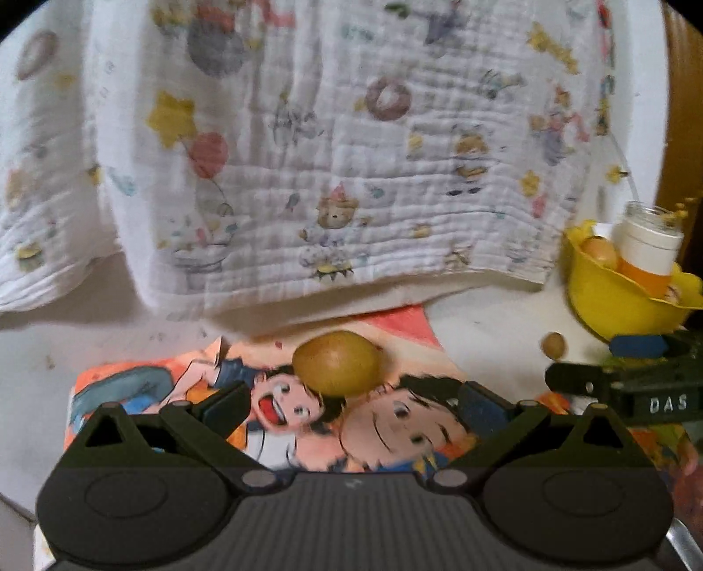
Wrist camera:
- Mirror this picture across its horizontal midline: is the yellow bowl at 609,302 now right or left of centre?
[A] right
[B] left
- [A]
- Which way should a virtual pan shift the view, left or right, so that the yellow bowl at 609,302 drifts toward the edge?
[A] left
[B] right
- [A]
